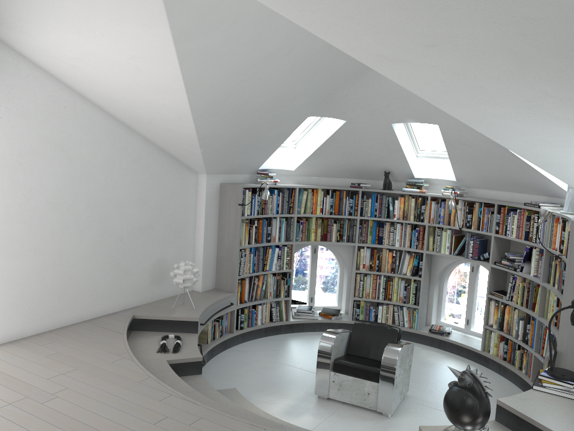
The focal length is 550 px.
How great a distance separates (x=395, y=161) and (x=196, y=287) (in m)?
3.11

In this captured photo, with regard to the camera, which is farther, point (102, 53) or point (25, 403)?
point (102, 53)

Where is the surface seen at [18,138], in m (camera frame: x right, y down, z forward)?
(-2.32, -0.66, 4.74)

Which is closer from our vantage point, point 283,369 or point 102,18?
point 102,18

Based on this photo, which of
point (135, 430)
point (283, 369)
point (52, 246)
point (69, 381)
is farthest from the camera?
point (283, 369)

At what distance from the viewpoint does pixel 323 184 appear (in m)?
7.92

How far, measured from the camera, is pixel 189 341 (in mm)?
5681

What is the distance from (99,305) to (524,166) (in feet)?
15.7

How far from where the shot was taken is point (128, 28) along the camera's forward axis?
147 inches

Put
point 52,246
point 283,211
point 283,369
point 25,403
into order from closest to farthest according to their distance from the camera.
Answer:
point 25,403
point 52,246
point 283,369
point 283,211

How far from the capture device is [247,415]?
14.9ft

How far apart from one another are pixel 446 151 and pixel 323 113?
2.01 meters

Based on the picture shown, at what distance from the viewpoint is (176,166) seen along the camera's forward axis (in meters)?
6.46

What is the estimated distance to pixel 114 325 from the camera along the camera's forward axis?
5493mm

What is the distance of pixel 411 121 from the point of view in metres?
6.55

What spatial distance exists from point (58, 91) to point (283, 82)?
6.76 feet

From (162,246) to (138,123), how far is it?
155 cm

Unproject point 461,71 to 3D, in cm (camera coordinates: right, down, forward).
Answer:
(100, -83, 317)

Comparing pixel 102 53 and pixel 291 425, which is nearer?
pixel 102 53

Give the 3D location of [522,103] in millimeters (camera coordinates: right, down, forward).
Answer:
(1418, -676, 3308)

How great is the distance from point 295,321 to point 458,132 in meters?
3.35

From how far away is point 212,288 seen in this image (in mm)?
7104

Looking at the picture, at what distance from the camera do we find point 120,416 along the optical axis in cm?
370
